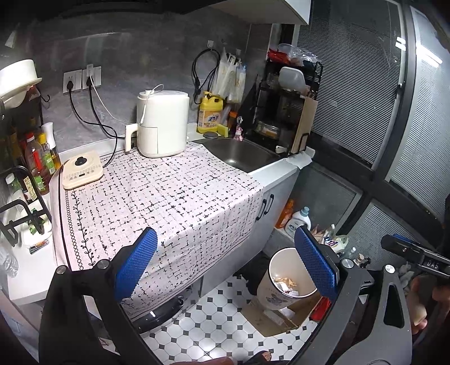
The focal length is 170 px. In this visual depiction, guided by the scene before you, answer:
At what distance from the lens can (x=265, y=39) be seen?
2.556 feet

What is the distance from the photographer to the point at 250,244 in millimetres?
945

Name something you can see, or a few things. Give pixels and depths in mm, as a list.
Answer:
- white air fryer (162, 124): 586 mm

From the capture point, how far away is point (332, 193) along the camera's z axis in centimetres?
95.0

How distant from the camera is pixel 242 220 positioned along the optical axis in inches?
23.91

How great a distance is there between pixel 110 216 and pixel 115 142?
17.73 inches

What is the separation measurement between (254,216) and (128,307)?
1.834 feet

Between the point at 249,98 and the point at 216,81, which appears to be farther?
the point at 249,98

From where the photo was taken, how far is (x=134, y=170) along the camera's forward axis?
0.571 meters

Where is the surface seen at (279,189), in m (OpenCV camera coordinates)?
(0.269, 0.049, 0.813)

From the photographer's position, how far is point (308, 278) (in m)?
0.615

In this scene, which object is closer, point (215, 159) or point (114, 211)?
point (114, 211)

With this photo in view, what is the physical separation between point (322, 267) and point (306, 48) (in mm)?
1210

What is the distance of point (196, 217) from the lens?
17.33 inches

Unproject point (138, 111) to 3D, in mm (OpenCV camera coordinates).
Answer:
(-336, -266, 579)

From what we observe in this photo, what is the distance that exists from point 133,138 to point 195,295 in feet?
2.935

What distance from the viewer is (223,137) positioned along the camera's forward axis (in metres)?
0.971

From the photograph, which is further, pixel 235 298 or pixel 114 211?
pixel 235 298
